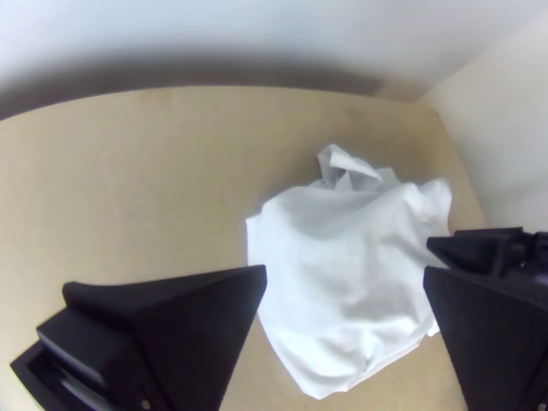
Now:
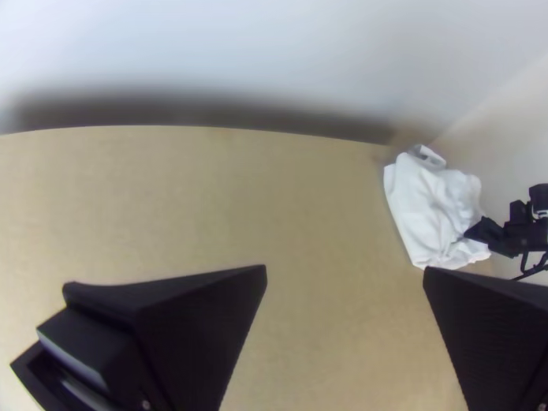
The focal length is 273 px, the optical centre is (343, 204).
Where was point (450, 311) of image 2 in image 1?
on the gripper
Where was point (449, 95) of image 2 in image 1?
[440, 47]
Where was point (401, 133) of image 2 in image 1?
[391, 85]
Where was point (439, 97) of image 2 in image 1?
[429, 48]
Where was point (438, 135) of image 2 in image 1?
[429, 89]
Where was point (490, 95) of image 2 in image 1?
[486, 49]
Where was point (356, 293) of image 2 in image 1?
hidden
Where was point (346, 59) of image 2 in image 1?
[315, 2]
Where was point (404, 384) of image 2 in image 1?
[382, 391]
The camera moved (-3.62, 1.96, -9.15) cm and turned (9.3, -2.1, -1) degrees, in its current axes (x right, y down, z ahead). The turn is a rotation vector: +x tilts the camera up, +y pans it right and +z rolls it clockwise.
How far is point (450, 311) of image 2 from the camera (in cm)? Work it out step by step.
Match in image 1: it moves with the camera, so can't triangulate
Depth by eye ≈ 8.4 cm
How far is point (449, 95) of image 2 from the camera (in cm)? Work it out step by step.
Match in image 1: (440, 47)
Lens distortion: too large to triangulate
Depth by eye ≈ 80.2 cm
